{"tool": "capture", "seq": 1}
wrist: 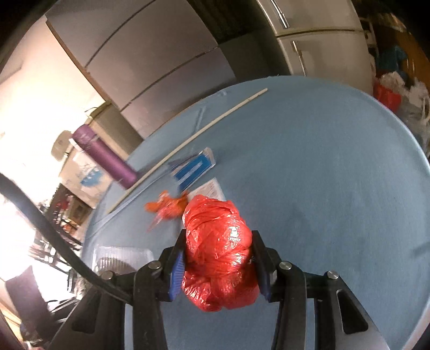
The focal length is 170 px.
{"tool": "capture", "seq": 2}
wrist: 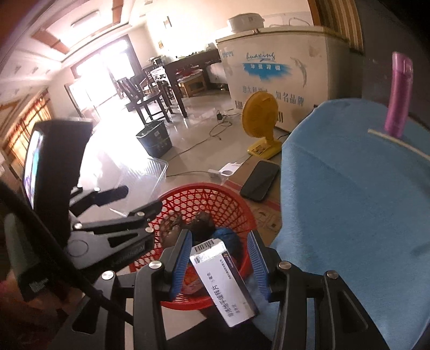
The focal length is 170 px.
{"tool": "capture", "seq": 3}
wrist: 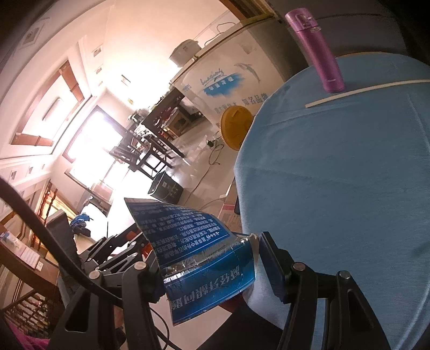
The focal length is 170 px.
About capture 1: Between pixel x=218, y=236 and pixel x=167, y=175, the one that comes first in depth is pixel x=218, y=236.
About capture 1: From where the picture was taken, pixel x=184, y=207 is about 24cm away.
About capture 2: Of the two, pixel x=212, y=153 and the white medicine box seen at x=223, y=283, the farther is pixel x=212, y=153.
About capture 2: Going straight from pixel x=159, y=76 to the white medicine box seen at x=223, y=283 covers 258cm.
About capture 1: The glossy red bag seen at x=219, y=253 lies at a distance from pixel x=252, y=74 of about 138cm.
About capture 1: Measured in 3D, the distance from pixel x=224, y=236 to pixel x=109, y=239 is 36cm.
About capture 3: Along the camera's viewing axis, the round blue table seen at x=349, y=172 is 19cm out.
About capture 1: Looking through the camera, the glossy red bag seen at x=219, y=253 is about 9cm away.
